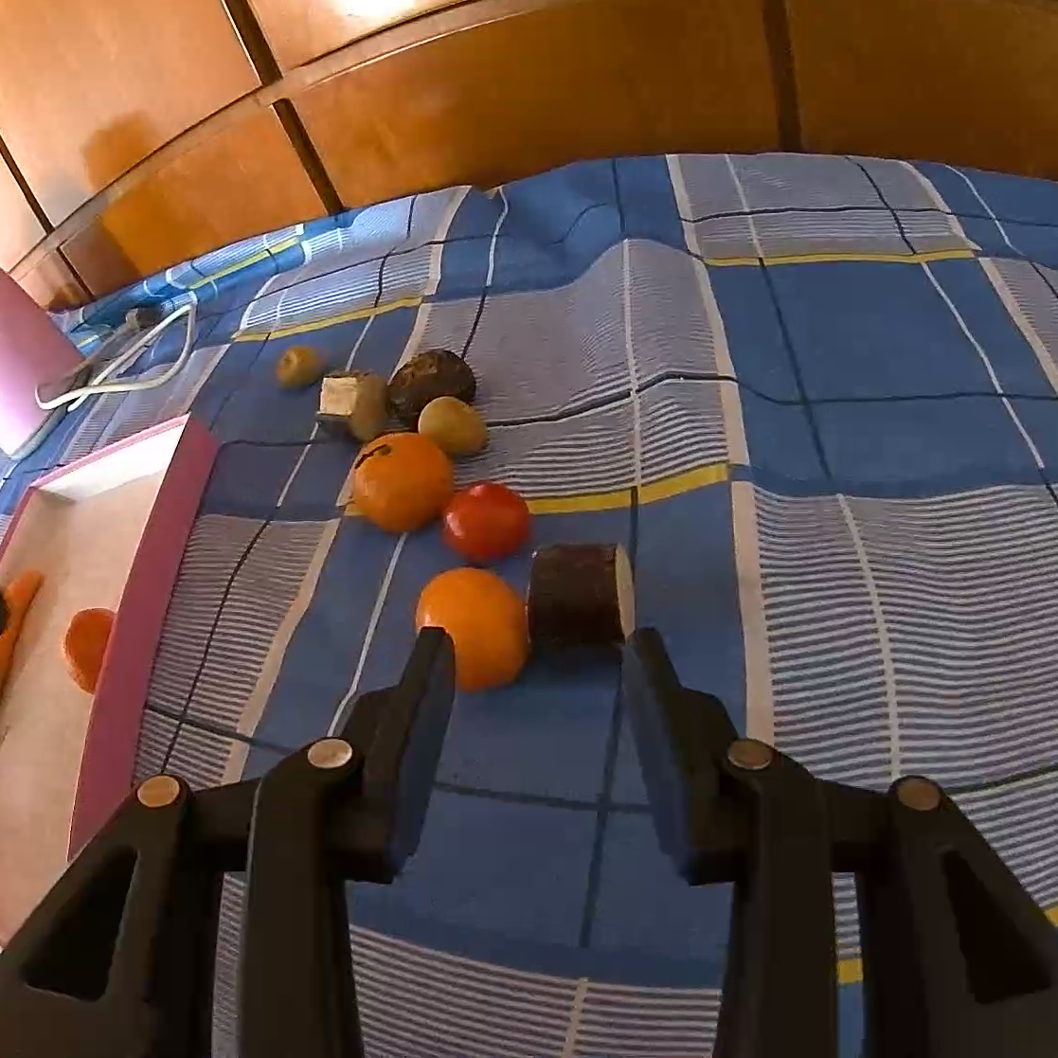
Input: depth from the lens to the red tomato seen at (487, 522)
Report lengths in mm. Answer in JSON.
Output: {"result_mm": 201}
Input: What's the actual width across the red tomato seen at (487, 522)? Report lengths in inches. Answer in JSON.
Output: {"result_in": 1.2}
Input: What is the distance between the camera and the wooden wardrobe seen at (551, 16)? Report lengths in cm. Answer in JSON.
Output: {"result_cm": 31.6}
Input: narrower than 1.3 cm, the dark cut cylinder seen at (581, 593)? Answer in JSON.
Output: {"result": false}
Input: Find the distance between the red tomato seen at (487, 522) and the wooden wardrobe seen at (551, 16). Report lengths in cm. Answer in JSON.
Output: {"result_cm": 36.7}
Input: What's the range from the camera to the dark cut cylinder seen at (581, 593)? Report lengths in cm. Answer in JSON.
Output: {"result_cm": 15.8}
